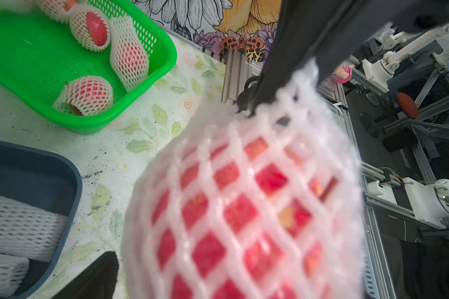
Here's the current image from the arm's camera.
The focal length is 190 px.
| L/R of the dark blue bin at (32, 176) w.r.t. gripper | left |
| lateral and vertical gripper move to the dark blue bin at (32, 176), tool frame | left: 0.27 metres, down: 0.07 metres |
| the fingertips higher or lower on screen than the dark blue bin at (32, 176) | lower |
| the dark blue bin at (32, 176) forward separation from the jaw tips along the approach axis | 0.18 metres |
